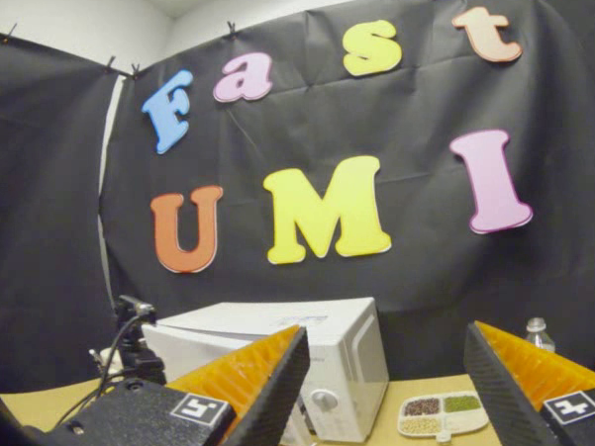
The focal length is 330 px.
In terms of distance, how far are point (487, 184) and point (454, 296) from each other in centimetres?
33.7

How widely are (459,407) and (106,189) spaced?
1294mm

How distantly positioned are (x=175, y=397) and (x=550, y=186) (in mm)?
884

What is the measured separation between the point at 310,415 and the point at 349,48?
3.722 feet

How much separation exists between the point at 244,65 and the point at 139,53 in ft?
4.711

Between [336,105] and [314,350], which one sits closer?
[314,350]

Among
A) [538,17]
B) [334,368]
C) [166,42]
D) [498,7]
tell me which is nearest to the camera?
[334,368]

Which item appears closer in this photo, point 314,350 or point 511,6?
point 314,350

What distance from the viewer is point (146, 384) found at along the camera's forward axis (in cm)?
8.9

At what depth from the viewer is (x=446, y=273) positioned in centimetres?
71.2

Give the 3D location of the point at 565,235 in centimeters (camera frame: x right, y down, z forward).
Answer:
(66.6, 5.1, 59.0)

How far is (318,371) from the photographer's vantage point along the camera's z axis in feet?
1.368

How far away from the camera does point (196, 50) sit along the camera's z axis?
3.719ft

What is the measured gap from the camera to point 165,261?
3.270 feet

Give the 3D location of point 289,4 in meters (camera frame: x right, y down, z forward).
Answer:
(-0.151, -1.497, 1.518)

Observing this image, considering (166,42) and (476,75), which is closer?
(476,75)

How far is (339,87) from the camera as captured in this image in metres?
0.897

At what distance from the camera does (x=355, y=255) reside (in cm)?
82.9

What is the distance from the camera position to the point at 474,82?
0.721 m

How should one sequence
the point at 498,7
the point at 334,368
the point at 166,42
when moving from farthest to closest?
the point at 166,42 → the point at 498,7 → the point at 334,368

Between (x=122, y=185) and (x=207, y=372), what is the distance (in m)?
1.138

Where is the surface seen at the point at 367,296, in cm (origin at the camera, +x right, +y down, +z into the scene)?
(17.6, 21.9, 79.6)

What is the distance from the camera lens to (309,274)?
34.47 inches
